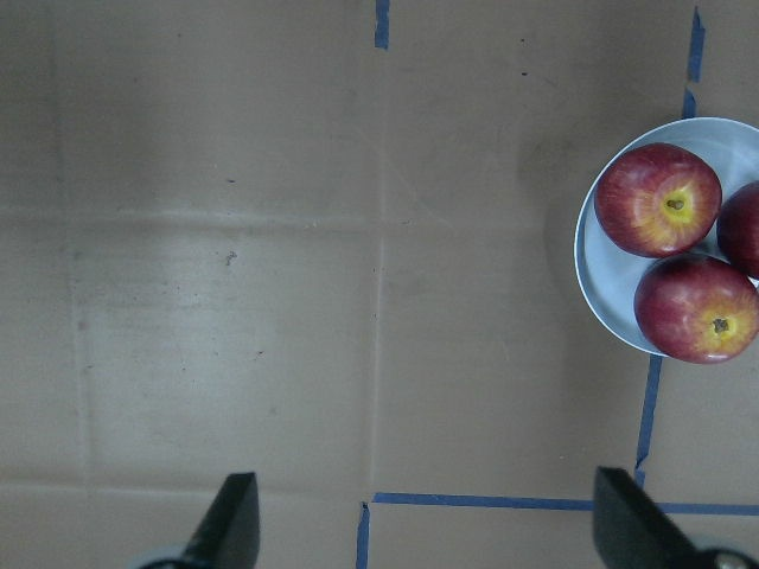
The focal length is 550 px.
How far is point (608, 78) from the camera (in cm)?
41.3
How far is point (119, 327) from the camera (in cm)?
45.2
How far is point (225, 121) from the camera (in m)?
0.421
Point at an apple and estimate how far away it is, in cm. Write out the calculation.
Location: (657, 202)
Endpoints: (612, 162), (703, 238)
Size in the image = √((703 − 612)² + (238 − 162)²) = 119 px
Real size ≈ 7.9 cm
Depth = focal length × real size ÷ size in the image = 550 × 7.9 ÷ 119 = 36.5 cm
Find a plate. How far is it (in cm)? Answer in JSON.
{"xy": [726, 142], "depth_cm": 41.4}
